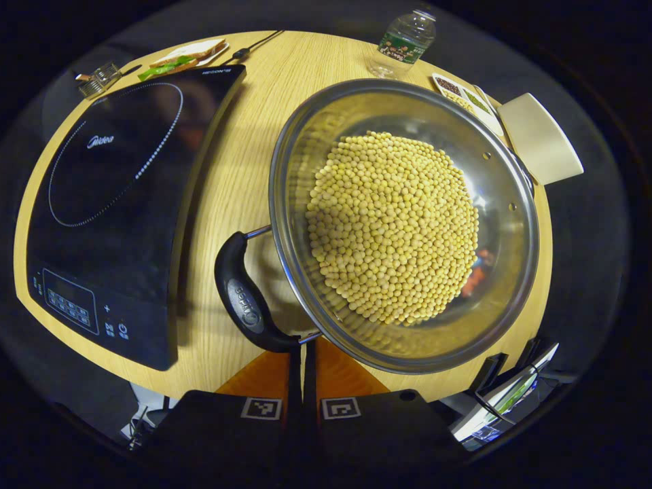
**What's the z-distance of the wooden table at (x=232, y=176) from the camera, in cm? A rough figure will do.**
16 cm

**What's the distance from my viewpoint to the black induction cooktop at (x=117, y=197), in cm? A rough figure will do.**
11 cm

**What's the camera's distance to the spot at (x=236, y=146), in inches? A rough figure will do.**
6 in

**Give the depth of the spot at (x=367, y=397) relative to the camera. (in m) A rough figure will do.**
0.06 m

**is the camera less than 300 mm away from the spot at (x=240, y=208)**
Yep

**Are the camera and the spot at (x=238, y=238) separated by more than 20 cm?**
Nope

